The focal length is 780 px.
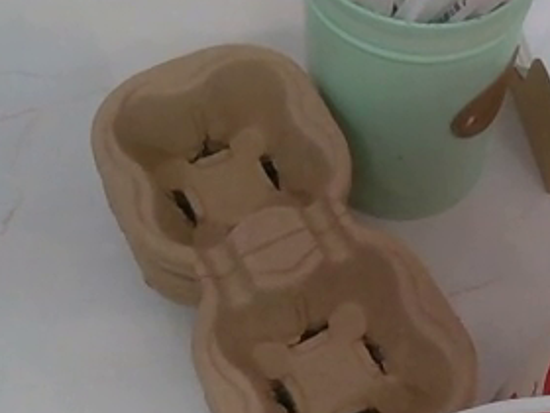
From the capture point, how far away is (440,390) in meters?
0.32

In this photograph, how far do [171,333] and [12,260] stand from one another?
100 mm

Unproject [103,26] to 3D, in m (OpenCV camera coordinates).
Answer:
(-0.107, -0.113, 0.531)

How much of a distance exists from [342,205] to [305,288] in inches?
1.61

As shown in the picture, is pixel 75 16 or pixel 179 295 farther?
pixel 75 16

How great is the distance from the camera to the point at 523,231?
0.44 meters

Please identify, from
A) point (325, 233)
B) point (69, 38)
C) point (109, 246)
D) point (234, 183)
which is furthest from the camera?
point (69, 38)

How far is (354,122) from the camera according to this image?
1.254 feet

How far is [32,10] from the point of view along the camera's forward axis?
0.54 m

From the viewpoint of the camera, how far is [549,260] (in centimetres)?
42.6

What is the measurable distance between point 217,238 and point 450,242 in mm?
146

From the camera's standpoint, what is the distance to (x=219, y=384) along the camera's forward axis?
309mm

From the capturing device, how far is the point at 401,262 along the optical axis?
0.33 meters

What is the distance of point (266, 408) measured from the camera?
0.31 meters

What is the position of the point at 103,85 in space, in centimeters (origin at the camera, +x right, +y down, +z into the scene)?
(-10.3, -7.2, 50.7)

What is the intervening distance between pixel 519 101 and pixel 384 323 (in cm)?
20.4

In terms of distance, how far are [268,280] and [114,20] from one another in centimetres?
26.9

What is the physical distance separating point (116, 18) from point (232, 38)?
76mm

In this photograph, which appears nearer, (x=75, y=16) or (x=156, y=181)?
(x=156, y=181)

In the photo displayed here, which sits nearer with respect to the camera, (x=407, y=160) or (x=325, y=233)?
(x=325, y=233)

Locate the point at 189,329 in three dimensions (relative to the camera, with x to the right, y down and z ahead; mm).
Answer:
(-45, 66, 421)

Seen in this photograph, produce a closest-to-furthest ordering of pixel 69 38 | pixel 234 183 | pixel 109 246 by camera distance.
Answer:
1. pixel 234 183
2. pixel 109 246
3. pixel 69 38

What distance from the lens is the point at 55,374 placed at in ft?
1.36
